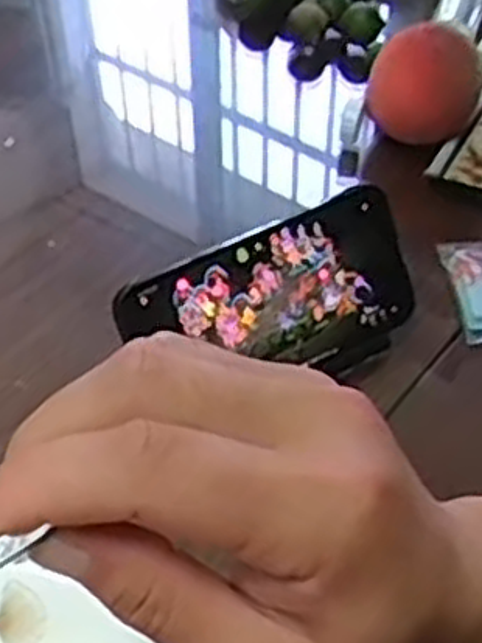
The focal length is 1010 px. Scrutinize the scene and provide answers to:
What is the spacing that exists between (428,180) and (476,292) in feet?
0.322

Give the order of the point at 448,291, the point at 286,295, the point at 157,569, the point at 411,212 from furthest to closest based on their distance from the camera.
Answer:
the point at 411,212 → the point at 448,291 → the point at 286,295 → the point at 157,569

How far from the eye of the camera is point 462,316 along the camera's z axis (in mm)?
581

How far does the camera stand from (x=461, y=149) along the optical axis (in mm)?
674

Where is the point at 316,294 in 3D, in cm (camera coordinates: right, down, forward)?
(4.0, -1.3, 53.5)

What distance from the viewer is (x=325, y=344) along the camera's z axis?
1.774 feet

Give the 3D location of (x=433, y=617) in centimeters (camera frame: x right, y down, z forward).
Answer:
(4.7, 7.2, 23.9)

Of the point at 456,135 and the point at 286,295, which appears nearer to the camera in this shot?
the point at 286,295

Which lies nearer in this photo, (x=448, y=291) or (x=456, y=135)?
(x=448, y=291)

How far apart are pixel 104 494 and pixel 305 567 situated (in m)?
0.047

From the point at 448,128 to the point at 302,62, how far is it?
155 millimetres

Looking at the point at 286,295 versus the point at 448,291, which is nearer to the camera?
the point at 286,295

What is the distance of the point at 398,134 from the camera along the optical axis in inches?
27.56

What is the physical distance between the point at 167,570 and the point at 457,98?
494 millimetres

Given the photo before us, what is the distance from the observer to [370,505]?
219 mm

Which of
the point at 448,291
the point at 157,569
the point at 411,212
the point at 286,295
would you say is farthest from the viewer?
the point at 411,212

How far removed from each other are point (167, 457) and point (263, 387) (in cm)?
3.5

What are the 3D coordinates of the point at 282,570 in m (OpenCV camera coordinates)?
(0.009, 0.056, 0.224)

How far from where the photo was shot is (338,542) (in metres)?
0.218

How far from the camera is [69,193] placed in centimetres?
289.6

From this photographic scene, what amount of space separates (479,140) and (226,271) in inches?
9.97

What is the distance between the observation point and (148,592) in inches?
9.08

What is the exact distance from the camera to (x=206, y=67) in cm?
287.2
